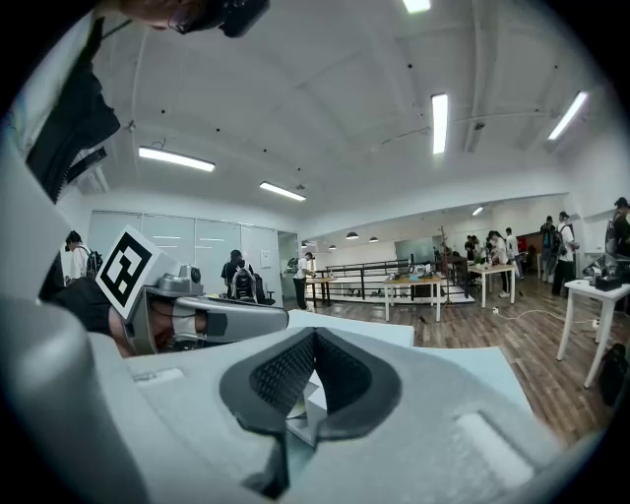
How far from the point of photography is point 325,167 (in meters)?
3.398

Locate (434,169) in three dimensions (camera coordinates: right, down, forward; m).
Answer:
(2.657, -1.881, 2.607)

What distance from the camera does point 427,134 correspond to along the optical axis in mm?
2022

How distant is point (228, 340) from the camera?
0.100 metres

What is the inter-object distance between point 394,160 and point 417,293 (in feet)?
10.509

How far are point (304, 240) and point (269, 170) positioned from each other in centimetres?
234.9

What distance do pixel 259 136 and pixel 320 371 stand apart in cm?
330.5

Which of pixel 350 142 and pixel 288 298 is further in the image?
pixel 288 298

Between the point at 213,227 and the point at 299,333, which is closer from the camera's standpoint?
the point at 299,333

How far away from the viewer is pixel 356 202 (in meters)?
3.704

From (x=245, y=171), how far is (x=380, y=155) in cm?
309.5

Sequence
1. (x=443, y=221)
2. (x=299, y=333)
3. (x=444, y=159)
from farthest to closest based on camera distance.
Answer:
(x=443, y=221) > (x=444, y=159) > (x=299, y=333)

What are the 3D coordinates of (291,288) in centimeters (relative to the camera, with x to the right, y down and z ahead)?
(-79.1, 111.3, 436.3)

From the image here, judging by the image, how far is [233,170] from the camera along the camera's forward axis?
2.764 m

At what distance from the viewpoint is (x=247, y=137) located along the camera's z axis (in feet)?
7.254

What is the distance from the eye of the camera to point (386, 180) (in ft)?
10.652

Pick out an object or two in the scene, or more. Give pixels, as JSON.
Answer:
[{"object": "railing", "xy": [363, 271]}]

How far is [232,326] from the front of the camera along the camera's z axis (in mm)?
104
